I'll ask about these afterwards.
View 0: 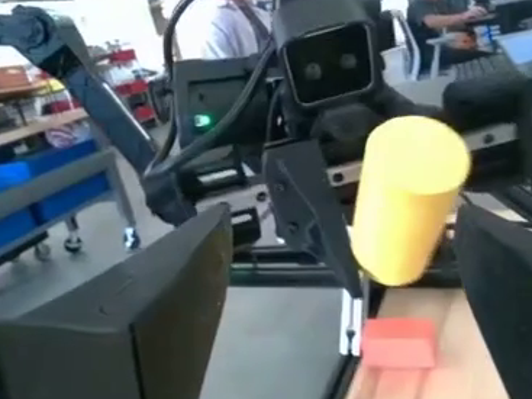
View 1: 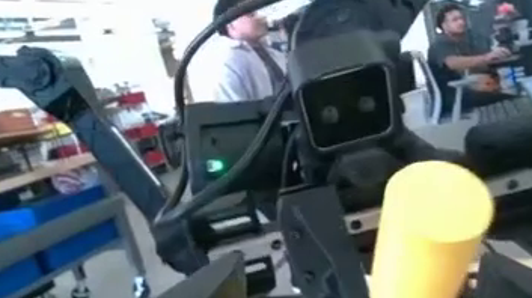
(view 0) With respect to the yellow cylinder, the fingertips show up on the left side of the frame.
